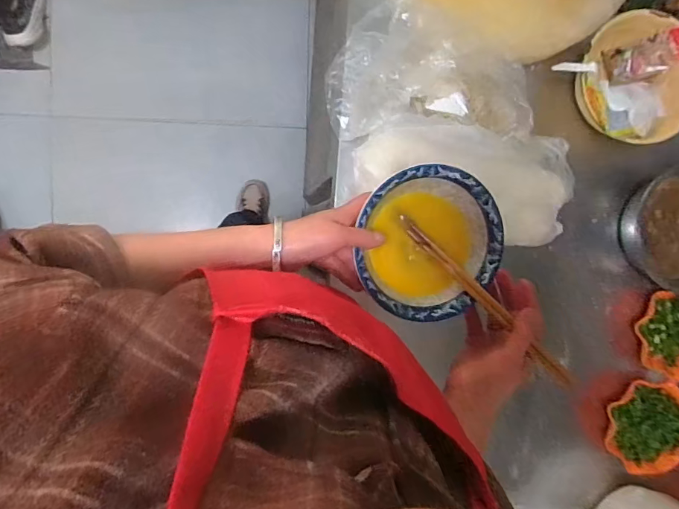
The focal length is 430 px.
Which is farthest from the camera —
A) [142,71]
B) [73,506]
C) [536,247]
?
[142,71]

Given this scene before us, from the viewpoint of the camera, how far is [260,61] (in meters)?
1.49

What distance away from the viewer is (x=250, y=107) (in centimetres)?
156.5

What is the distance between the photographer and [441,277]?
455 mm

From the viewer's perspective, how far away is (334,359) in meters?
0.25

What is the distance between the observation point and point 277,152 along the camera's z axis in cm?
137.3

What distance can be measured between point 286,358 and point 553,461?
0.71m

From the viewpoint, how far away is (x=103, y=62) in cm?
137.8

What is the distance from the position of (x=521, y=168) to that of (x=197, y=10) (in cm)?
124.1

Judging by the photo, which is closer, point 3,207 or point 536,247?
point 536,247

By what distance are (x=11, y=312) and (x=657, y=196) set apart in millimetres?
870

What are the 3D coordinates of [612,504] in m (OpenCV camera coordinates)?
(0.458, 0.423, 0.776)

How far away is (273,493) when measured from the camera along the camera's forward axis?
0.530 ft

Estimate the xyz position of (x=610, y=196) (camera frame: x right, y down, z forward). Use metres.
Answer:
(0.443, -0.097, 0.757)

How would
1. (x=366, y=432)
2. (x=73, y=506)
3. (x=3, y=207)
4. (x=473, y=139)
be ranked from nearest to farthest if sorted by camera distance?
(x=73, y=506)
(x=366, y=432)
(x=473, y=139)
(x=3, y=207)

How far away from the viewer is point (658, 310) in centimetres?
76.2

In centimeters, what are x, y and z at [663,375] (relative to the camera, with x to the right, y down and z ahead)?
(53.7, 20.2, 77.2)

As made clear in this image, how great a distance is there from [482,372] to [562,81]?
525mm

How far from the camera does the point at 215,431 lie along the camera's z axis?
0.17 metres

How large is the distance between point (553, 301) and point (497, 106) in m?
0.33

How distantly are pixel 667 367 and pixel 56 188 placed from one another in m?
1.59

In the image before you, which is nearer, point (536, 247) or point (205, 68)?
point (536, 247)

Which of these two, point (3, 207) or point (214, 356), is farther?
point (3, 207)
